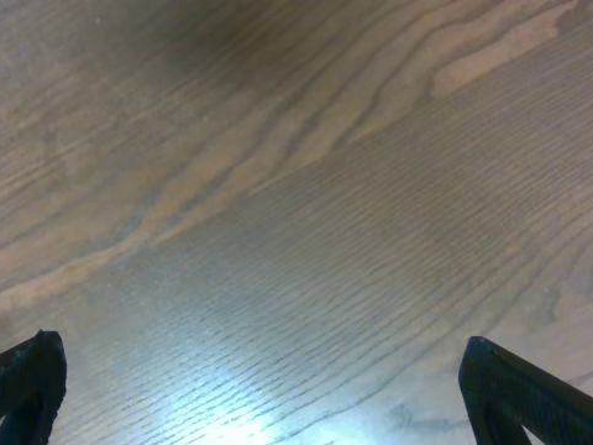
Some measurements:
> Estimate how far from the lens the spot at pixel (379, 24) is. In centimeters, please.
28.5 centimeters
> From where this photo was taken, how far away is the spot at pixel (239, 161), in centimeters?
27.6 centimeters
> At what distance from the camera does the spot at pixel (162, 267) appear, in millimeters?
272 millimeters
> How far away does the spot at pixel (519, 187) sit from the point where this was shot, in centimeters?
29.8 centimeters
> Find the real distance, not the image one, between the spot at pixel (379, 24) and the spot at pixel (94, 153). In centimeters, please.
21.9 centimeters
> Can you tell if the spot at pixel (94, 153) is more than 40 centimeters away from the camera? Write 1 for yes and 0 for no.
0
